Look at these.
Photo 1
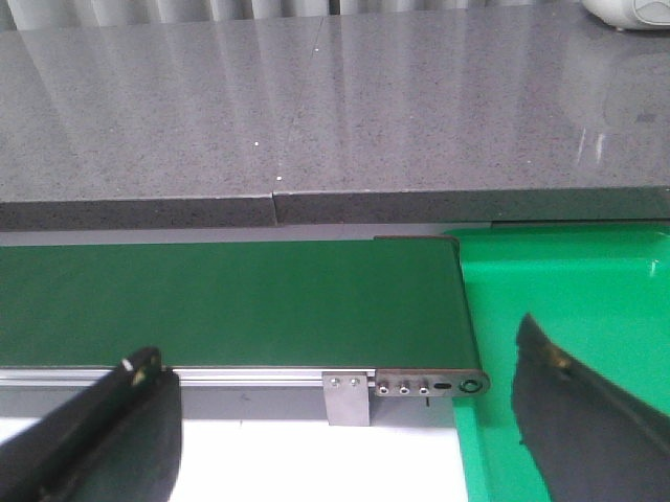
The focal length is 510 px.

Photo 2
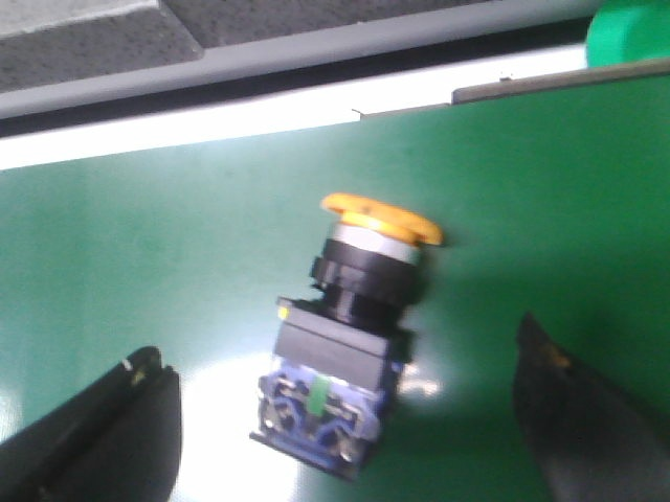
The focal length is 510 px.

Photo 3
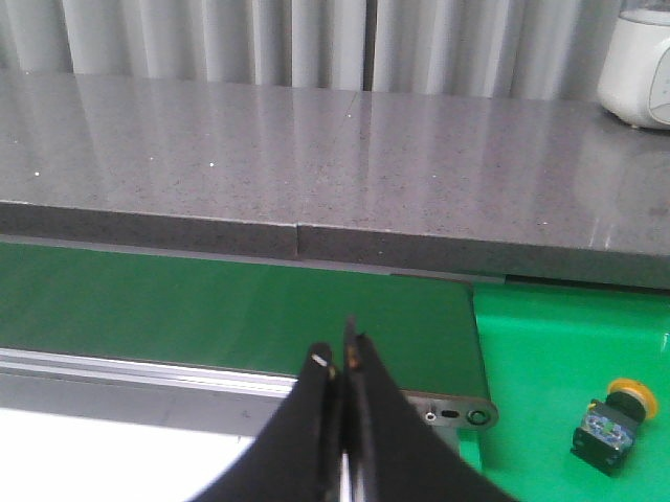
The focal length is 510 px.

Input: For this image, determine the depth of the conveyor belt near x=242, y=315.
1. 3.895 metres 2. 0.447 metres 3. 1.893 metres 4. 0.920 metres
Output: 2. 0.447 metres
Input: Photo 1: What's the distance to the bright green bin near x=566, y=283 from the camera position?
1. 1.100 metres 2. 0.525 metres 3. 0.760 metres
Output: 2. 0.525 metres
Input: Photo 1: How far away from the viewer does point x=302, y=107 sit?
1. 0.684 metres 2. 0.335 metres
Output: 1. 0.684 metres
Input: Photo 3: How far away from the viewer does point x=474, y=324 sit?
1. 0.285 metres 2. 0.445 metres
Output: 2. 0.445 metres
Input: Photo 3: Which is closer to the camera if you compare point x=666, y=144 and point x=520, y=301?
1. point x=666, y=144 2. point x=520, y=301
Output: 2. point x=520, y=301
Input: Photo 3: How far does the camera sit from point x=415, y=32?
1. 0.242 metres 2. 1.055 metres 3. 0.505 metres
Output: 2. 1.055 metres
